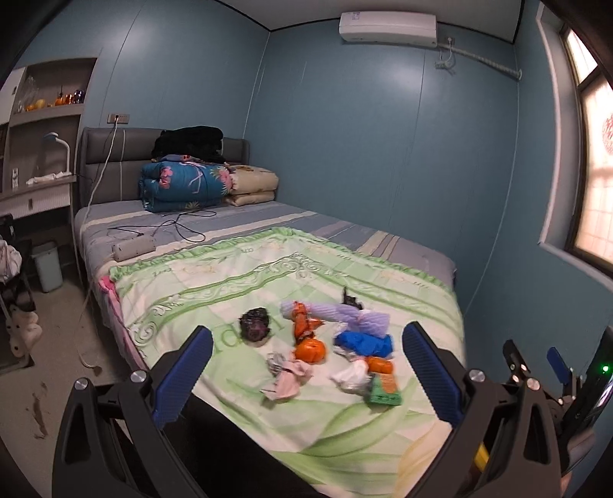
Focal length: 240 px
[request] Which is farther from the spot the photo was taken from, point [329, 110] or point [286, 368]?
[reply] point [329, 110]
[request] What's the depth to point [244, 126]? [cm] No need to be exact. Spell it out.
[reply] two hundred thirty-seven centimetres
[request] Is the distance from the camera to point [289, 168] greater than the distance to point [225, 213]?
[reply] yes
